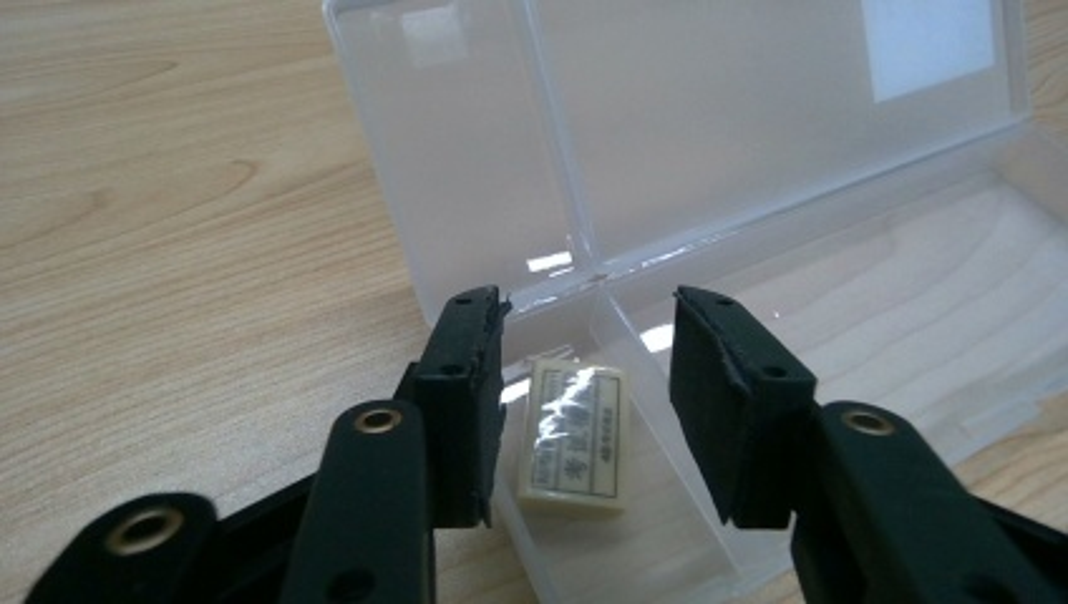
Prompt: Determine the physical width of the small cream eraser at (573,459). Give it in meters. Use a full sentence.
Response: The breadth of the small cream eraser at (573,459) is about 0.023 m.

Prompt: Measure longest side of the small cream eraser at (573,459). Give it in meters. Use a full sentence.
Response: In the real world, the longest dimension of the small cream eraser at (573,459) is about 0.034 m.

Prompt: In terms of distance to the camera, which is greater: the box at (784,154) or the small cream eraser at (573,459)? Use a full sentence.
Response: Between the box at (784,154) and the small cream eraser at (573,459), the more distant from the lens is the box.

